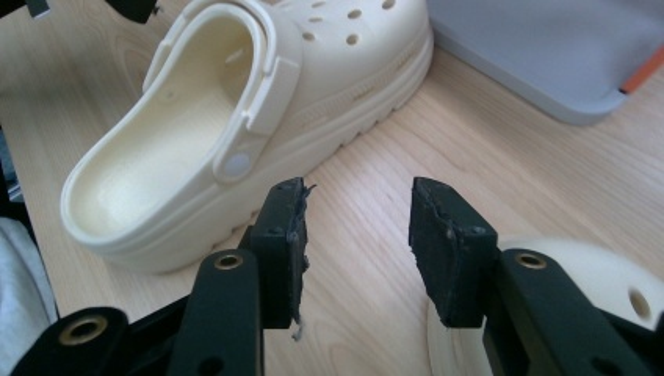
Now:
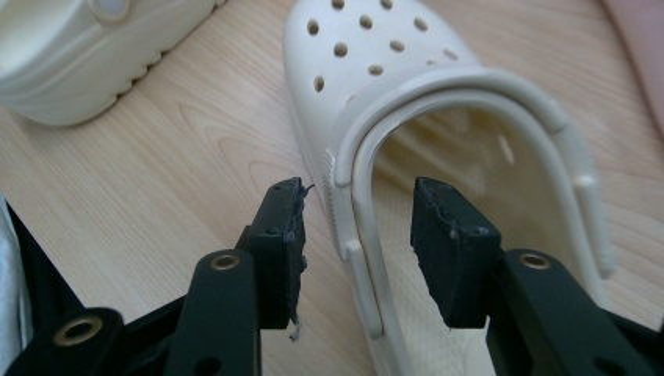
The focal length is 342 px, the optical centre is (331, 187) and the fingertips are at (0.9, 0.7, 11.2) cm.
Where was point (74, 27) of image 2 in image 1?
[190, 191]
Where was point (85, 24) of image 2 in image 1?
[202, 187]
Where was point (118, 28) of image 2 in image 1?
[234, 186]
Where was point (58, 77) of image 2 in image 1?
[166, 237]
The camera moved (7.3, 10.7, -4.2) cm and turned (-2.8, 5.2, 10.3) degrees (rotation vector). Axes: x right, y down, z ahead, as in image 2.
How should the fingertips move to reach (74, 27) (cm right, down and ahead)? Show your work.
Same point in image 1: (190, 191)
Lens distortion: small
With the camera's turn undone = (190, 191) rotated by (2.8, -5.2, -10.3) degrees = (154, 203)
Parallax in y = 203 - 27 = 176 px
Pixels from centre = 203 - 187 = 16 px
Depth = (focal length * move down - pixels from centre * move ahead) / parallax = (342 * 10.7 - 16 * (-4.2)) / 176 = (3659.4 - (-67.2)) / 176 = 3726.6 / 176 = 21.2 cm
Right of the camera ≈ -16.1 cm
Down from the camera ≈ -10.1 cm
Offset = (right, down, depth) - fingertips = (-16.1, -10.1, 21.2) - (0.9, 0.7, 11.2) = (-17.0, -10.8, 10.0) cm
If I closed now, would that point be between the fingertips? no
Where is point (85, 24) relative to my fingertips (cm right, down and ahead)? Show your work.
Same point in image 1: (202, 187)
Lens distortion: small
With the camera's turn undone = (202, 187) rotated by (2.8, -5.2, -10.3) degrees = (166, 197)
Parallax in y = 197 - 24 = 173 px
Pixels from centre = 197 - 187 = 10 px
Depth = (focal length * move down - pixels from centre * move ahead) / parallax = (342 * 10.7 - 10 * (-4.2)) / 173 = (3659.4 - (-42)) / 173 = 3701.4 / 173 = 21.4 cm
Right of the camera ≈ -15.6 cm
Down from the camera ≈ -10.4 cm
Offset = (right, down, depth) - fingertips = (-15.6, -10.4, 21.4) - (0.9, 0.7, 11.2) = (-16.5, -11.1, 10.2) cm
If I closed now, would that point be between the fingertips? no
